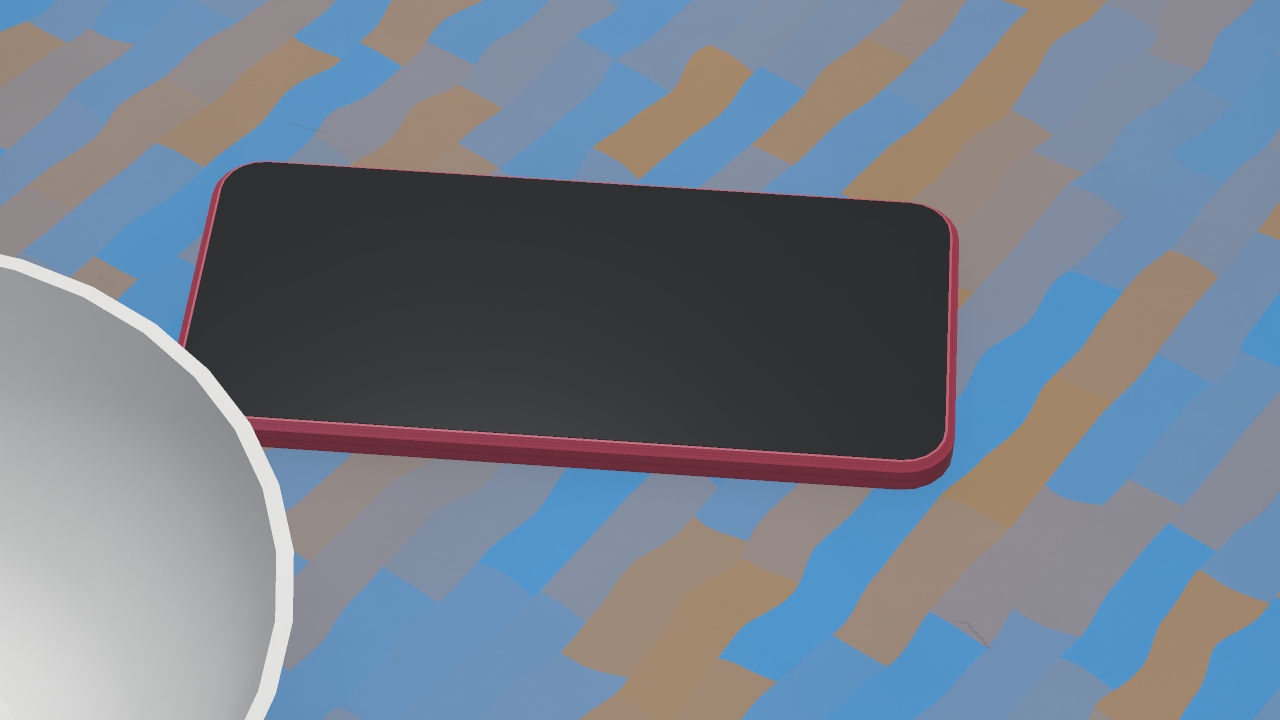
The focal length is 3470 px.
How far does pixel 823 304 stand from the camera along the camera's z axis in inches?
27.54

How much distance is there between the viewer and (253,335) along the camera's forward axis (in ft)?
2.269

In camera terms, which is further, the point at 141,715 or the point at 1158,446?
the point at 1158,446

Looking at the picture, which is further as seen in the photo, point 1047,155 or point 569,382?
point 1047,155

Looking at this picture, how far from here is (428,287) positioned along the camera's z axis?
0.701 m

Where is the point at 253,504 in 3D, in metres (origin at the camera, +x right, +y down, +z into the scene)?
(-0.067, 0.025, 0.606)

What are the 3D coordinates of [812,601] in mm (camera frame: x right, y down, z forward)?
(33, 46, 658)

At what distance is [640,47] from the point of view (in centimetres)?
76.3

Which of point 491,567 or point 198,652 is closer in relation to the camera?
point 198,652

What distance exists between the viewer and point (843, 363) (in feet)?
2.259

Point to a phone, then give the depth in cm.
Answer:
(581, 323), 69.5 cm

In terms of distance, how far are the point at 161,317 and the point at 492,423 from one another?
77mm

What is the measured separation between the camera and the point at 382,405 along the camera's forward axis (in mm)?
679

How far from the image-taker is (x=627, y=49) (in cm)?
76.3

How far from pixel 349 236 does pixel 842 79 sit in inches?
4.68

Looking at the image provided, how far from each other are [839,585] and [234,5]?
208 mm

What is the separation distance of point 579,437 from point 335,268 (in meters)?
0.067

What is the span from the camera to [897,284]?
27.70 inches
